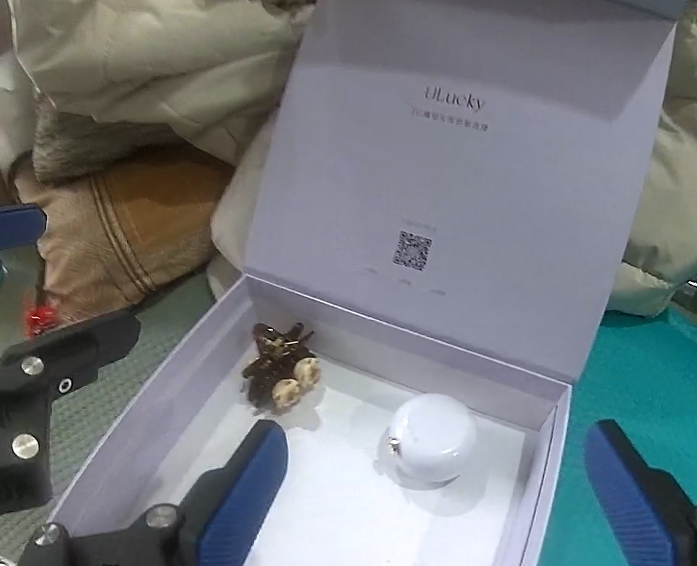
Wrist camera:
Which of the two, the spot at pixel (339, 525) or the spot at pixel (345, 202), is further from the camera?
spot at pixel (345, 202)
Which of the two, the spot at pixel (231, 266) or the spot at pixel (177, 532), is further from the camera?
spot at pixel (231, 266)
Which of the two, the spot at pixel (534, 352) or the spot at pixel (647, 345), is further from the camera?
spot at pixel (647, 345)
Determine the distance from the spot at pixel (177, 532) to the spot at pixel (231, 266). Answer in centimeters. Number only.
29.4
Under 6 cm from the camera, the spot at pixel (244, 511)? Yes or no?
No.
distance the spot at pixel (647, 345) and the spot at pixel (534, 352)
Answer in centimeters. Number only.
16.0
